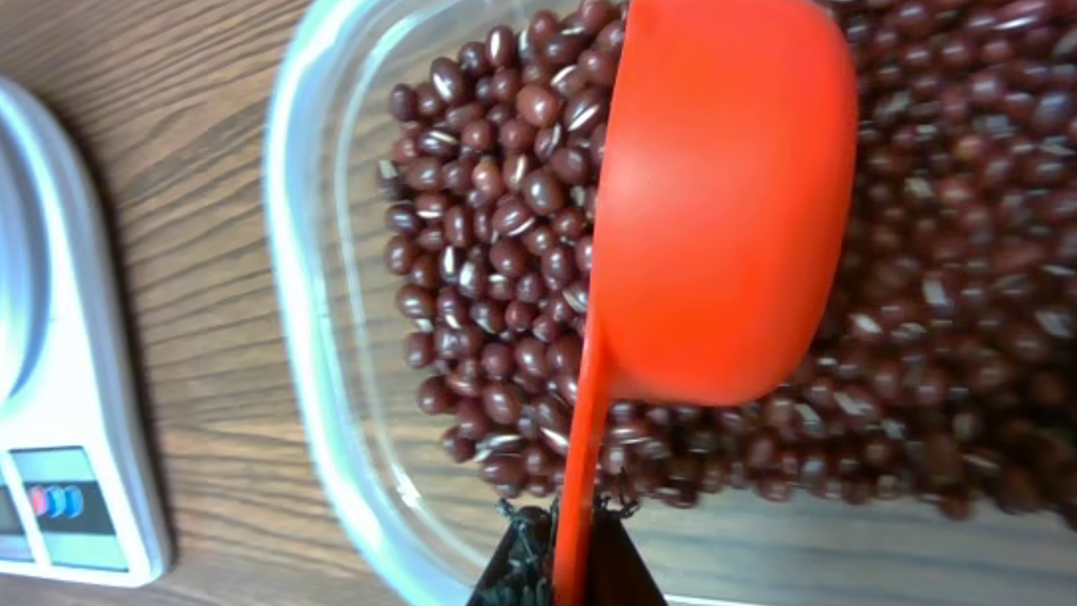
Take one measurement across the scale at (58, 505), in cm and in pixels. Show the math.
Actual size: about 19.2 cm
Opposite edges: (62, 131), (62, 579)
Apparent size = 579 - 131 = 448 px
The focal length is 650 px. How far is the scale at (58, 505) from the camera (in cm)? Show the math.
Distance from the camera = focal length * actual size / apparent size = 650 * 19.2 / 448 = 27.9 cm
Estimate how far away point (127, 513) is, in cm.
24.8
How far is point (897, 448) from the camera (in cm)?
10.8
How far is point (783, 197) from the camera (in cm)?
8.1
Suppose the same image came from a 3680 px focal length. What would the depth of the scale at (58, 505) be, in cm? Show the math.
Distance from the camera = focal length * actual size / apparent size = 3680 * 19.2 / 448 = 157.7 cm
